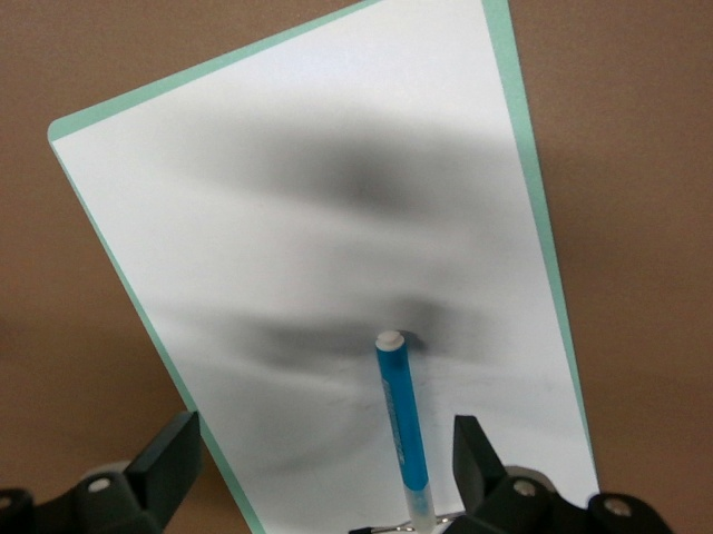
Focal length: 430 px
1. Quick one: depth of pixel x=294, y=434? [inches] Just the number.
10.2
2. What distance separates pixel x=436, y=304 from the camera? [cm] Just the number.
22.6
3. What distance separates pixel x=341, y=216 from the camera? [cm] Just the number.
21.5
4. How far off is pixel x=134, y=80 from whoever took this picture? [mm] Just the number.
201
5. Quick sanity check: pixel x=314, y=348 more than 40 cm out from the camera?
No.
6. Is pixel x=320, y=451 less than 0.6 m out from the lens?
Yes.
